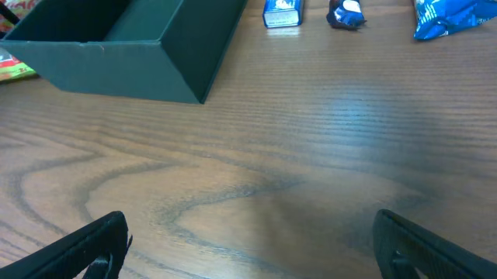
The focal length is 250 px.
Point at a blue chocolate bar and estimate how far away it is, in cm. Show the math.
Position in the image: (282, 15)
Edges: (263, 13), (301, 13)
Span in the image = 301 - 263 = 38 px
Actual span ≈ 4.0 cm
Depth = focal length × actual span / span in the image = 250 × 4.0 / 38 = 26.3 cm
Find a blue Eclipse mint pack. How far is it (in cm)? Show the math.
Position in the image: (344, 18)
Edges: (327, 15), (363, 15)
Span in the image = 363 - 327 = 36 px
Actual span ≈ 3.2 cm
Depth = focal length × actual span / span in the image = 250 × 3.2 / 36 = 22.2 cm
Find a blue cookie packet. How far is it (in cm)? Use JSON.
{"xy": [447, 16], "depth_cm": 19.7}
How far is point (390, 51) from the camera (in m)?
0.23
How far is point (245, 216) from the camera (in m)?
0.19
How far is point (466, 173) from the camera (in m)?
0.17
